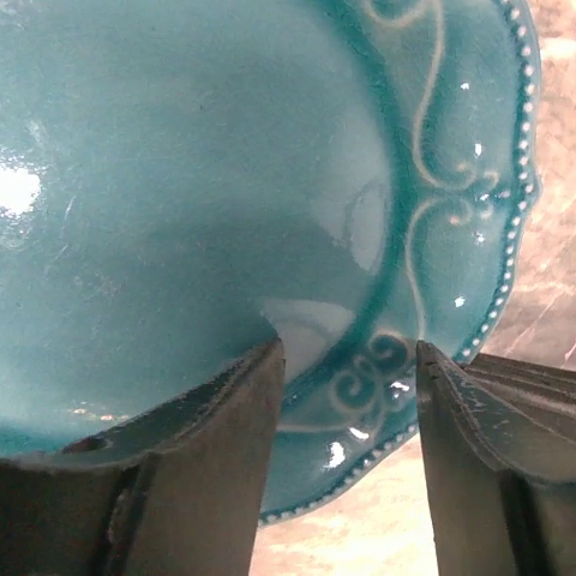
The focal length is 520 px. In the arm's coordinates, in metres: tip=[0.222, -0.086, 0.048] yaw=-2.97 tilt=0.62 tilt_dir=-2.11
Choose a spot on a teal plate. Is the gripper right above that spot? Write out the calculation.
Teal plate: pixel (175, 179)
Spot straight below the gripper: (333, 336)
Error right in the picture ≈ -0.038 m
Error up in the picture ≈ 0.050 m
Picture right, in the arm's axes = (cos(yaw), sin(yaw)) = (cos(-2.97), sin(-2.97)) = (-0.985, -0.171)
Picture up, in the arm's axes = (-sin(yaw), cos(yaw)) = (0.171, -0.985)
Move = error right × picture right + error up × picture up = -0.038 × (-0.985, -0.171) + 0.050 × (0.171, -0.985) = (0.046, -0.043) m
Target = tip + move = (0.222, -0.086) + (0.046, -0.043) = (0.268, -0.129) m
Distance to move = √(0.046² + (-0.043)²) = 0.063 m
Lined up (within 0.02 m)? 0.063 ≥ 0.02, so no
